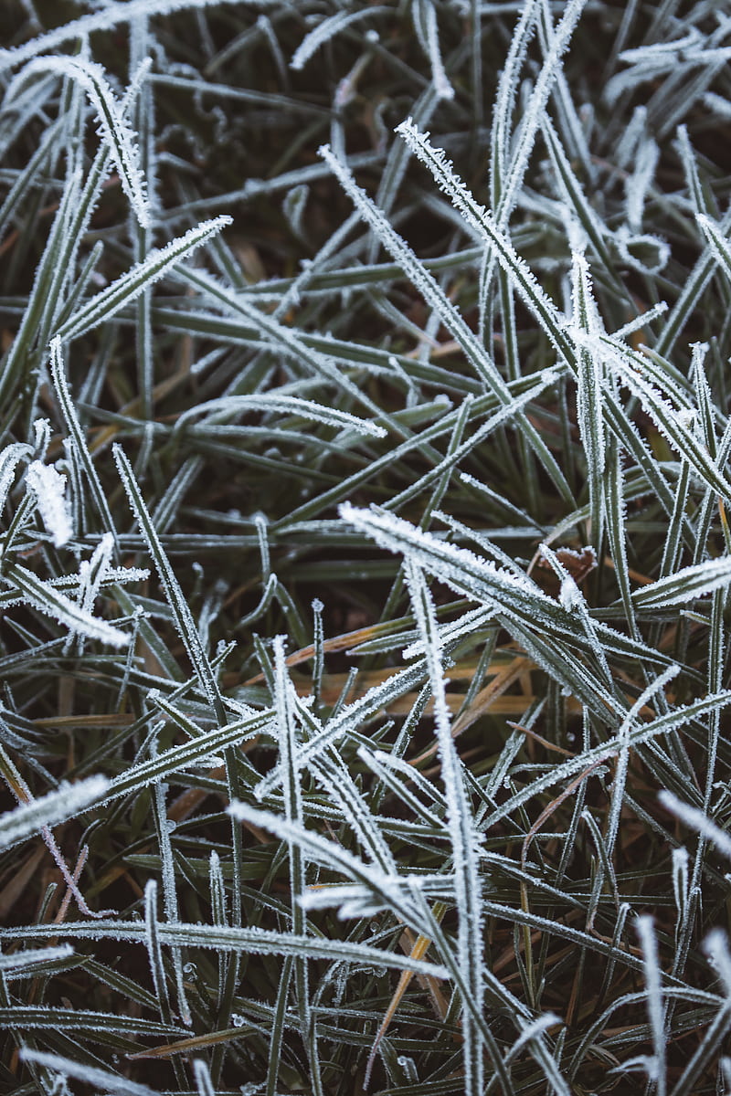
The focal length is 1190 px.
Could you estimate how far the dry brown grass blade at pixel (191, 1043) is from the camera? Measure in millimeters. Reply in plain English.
The distance from the camera to the dry brown grass blade at pixel (191, 1043) is 251 millimeters.
